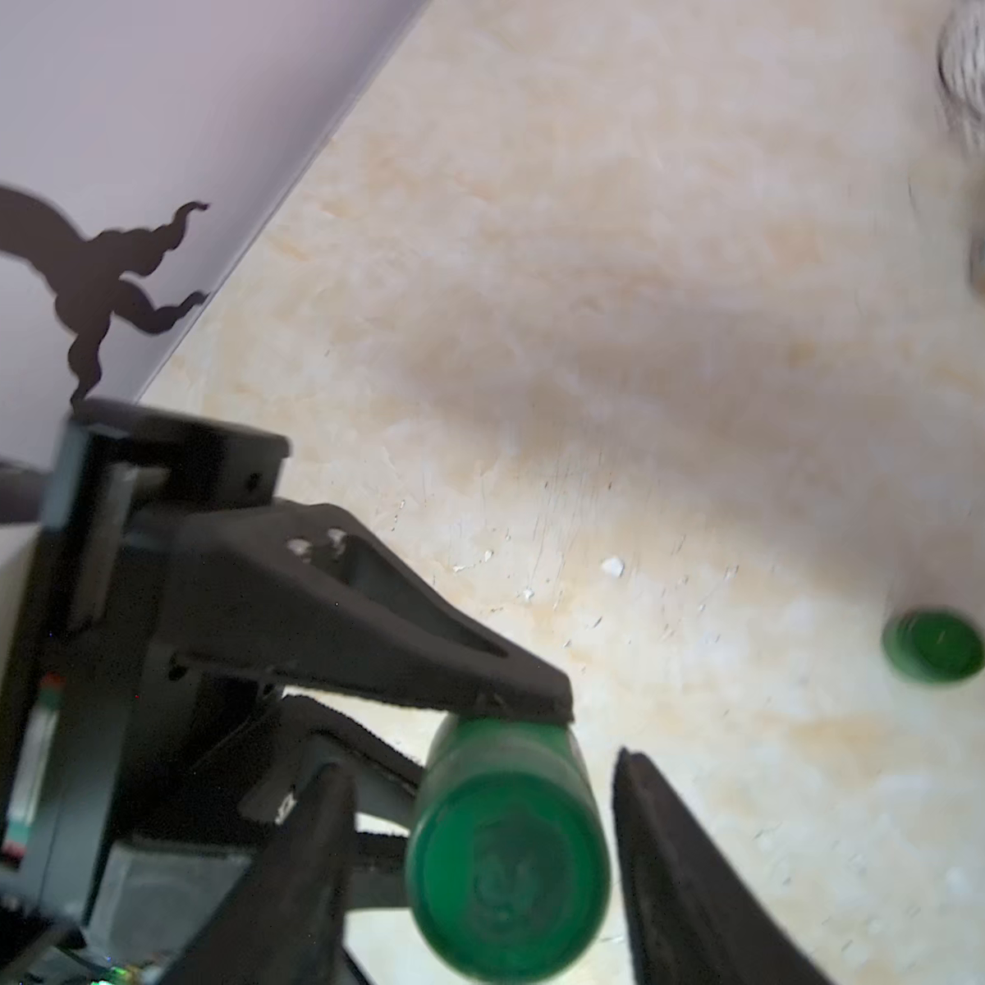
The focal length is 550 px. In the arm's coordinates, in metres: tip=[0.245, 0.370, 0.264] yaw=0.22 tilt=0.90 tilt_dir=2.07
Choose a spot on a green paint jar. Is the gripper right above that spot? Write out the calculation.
Green paint jar: pixel (497, 745)
Spot straight below the gripper: (483, 789)
Gap right in the picture ≈ 0.003 m
Gap up in the picture ≈ 0.006 m
Picture right, in the arm's axes = (cos(yaw), sin(yaw)) = (cos(0.22), sin(0.22)) = (0.976, 0.218)
Picture up, in the arm's axes = (-sin(yaw), cos(yaw)) = (-0.218, 0.976)
Move = gap right × picture right + gap up × picture up = 0.003 × (0.976, 0.218) + 0.006 × (-0.218, 0.976) = (0.002, 0.007) m
New position = tip + move = (0.245, 0.370) + (0.002, 0.007) = (0.247, 0.377) m
Length of the move = √(0.002² + 0.007²) = 0.007 m
Lined up (within 0.02 m)? 0.007 < 0.02, so yes
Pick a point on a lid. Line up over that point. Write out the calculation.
Lid: pixel (505, 879)
Spot straight below the gripper: (483, 789)
Gap right in the picture ≈ 0.005 m
Gap up in the picture ≈ -0.011 m
Picture right, in the arm's axes = (cos(yaw), sin(yaw)) = (cos(0.22), sin(0.22)) = (0.976, 0.218)
Picture up, in the arm's axes = (-sin(yaw), cos(yaw)) = (-0.218, 0.976)
Move = gap right × picture right + gap up × picture up = 0.005 × (0.976, 0.218) + (-0.011) × (-0.218, 0.976) = (0.007, -0.010) m
New position = tip + move = (0.245, 0.370) + (0.007, -0.010) = (0.252, 0.360) m
Length of the move = √(0.007² + (-0.010)²) = 0.012 m
Lined up before moving (within 0.02 m)? 0.012 < 0.02, so yes
